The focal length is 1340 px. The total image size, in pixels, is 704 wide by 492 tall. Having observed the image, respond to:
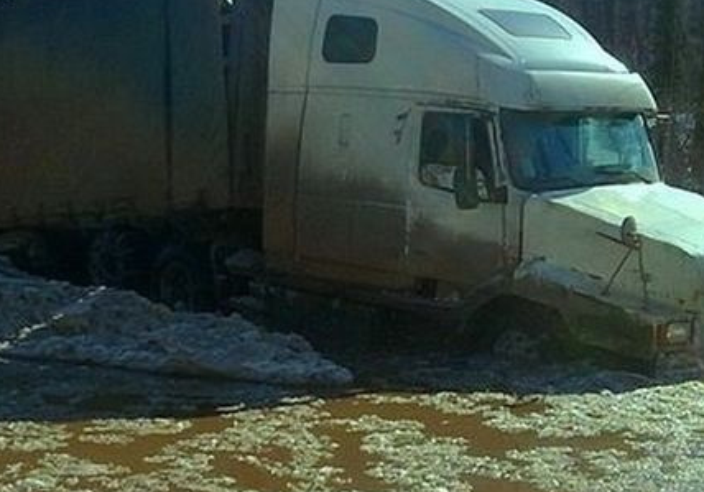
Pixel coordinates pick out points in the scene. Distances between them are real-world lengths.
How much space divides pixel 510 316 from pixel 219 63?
4.37 metres

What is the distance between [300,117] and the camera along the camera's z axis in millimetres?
13579

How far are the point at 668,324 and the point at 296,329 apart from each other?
418cm

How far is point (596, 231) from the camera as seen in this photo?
11.4 meters

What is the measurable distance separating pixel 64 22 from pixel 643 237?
26.4 feet

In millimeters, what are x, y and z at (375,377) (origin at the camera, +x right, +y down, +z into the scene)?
(212, 1182, 12122)

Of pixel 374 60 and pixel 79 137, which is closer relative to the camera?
pixel 374 60

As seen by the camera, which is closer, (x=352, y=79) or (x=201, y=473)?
(x=201, y=473)

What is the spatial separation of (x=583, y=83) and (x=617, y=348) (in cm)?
264

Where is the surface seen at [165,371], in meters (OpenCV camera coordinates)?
(-1.67, 1.12, 12.00)

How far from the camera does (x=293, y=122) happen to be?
537 inches

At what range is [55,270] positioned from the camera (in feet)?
55.6

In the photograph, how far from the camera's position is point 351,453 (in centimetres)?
913

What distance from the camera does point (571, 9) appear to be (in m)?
66.2

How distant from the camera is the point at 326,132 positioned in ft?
43.8

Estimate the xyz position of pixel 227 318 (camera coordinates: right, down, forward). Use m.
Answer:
(-1.23, 0.72, 13.27)

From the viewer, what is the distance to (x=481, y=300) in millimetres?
12196

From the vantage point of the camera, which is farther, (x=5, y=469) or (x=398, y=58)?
(x=398, y=58)

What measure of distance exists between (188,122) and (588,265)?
5.10 metres

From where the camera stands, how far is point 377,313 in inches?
521

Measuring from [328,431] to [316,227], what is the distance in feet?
13.1

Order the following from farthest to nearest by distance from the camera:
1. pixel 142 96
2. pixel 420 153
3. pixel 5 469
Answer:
pixel 142 96 → pixel 420 153 → pixel 5 469

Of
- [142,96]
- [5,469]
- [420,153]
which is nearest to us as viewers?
[5,469]
